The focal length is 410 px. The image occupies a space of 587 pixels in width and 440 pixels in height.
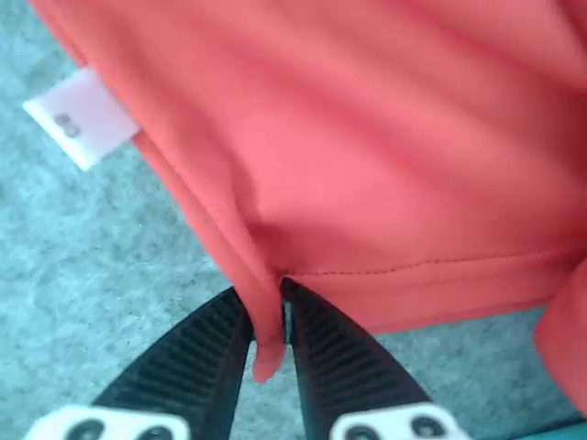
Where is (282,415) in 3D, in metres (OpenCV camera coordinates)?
(-0.007, 0.068, 0.145)

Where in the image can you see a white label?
(83, 117)

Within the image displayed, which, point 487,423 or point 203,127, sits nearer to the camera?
point 203,127

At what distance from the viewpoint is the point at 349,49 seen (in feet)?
0.293

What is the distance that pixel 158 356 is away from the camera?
93 mm

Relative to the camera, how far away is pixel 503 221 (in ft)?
0.353

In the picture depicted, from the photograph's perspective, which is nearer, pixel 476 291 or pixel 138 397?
pixel 138 397

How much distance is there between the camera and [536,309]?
0.395ft

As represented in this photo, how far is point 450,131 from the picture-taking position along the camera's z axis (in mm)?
96

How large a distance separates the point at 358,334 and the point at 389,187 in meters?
0.037

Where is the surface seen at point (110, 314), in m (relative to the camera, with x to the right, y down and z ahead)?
(-0.058, 0.029, 0.127)

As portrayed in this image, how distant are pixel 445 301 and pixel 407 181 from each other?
0.128 feet

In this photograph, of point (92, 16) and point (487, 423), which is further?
point (487, 423)

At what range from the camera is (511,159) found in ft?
0.328

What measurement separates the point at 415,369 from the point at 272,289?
0.188 feet

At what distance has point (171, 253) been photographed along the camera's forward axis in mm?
117

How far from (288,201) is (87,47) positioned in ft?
0.181

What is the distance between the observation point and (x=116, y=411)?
0.077m
